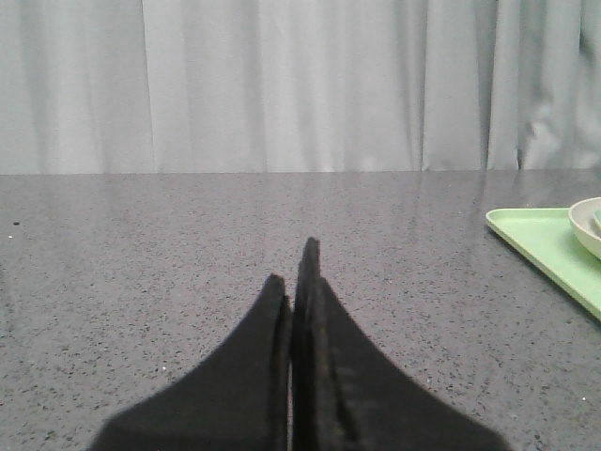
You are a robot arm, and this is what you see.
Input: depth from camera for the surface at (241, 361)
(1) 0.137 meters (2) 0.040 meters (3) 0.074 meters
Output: (3)
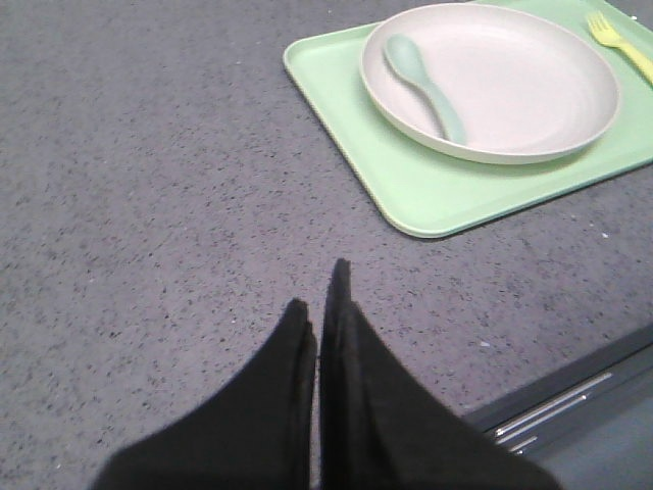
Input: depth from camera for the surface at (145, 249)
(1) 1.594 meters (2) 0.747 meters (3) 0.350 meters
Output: (3)
